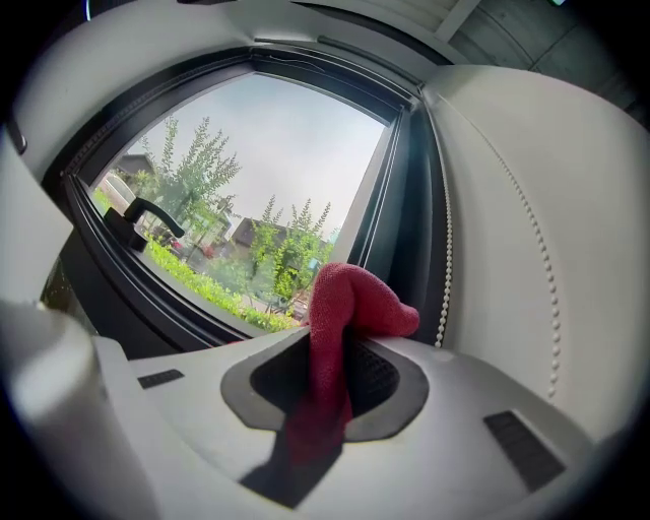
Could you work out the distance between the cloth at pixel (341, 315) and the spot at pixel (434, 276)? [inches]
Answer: approx 3.8 in
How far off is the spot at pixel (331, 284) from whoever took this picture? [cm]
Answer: 9.6 cm, roughly.
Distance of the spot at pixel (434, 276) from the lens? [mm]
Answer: Roughly 124 mm from the viewpoint.
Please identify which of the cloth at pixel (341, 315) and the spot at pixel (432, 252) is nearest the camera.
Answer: The cloth at pixel (341, 315) is closer.
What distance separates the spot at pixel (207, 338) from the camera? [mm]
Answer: Close to 101 mm.
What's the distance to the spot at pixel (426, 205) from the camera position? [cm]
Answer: It's roughly 16.7 cm from the lens.
